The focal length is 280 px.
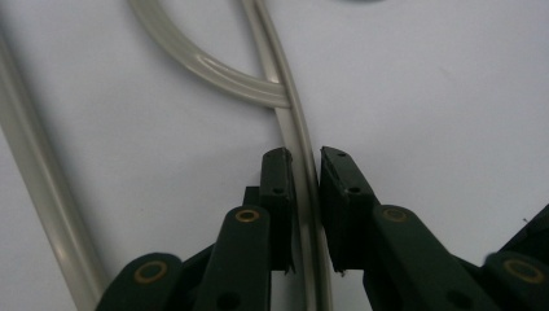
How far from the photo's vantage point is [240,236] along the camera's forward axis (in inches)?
2.47

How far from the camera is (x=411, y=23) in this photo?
0.12 metres

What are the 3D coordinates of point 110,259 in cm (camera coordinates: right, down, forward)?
(-5.6, 3.5, 9.4)

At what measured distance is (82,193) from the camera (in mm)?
98

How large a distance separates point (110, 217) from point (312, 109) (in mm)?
84

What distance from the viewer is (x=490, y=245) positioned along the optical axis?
0.12 m

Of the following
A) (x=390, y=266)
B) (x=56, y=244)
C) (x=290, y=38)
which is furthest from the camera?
(x=290, y=38)

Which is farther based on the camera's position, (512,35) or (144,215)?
(512,35)

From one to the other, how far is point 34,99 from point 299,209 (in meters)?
0.10

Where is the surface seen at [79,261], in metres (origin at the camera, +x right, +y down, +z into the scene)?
(-0.060, 0.032, 0.086)

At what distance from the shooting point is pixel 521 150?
0.401 ft

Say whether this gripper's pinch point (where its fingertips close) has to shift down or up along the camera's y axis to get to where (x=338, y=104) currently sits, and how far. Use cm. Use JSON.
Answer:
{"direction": "up", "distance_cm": 2.9}

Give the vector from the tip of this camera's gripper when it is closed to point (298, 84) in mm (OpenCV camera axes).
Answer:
(0, -36, 1)

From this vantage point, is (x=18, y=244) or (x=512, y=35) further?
(x=512, y=35)

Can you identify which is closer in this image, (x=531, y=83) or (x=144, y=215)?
(x=144, y=215)

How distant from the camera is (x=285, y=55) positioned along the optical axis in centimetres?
11.6

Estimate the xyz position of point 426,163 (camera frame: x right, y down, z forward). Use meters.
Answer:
(0.063, 0.003, 0.117)

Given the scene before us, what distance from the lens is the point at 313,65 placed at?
11.7 centimetres

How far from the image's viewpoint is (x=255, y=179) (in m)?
0.10

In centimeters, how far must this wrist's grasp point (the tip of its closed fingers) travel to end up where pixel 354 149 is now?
2.5

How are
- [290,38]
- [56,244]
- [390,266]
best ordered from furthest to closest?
[290,38] > [56,244] > [390,266]

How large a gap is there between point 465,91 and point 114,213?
15.0 cm

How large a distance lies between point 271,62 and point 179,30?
0.122 feet

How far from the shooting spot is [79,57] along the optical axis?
103mm

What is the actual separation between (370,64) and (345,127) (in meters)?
0.03

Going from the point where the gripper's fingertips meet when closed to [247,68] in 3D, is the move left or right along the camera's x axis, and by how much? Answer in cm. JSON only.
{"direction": "left", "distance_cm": 2.0}
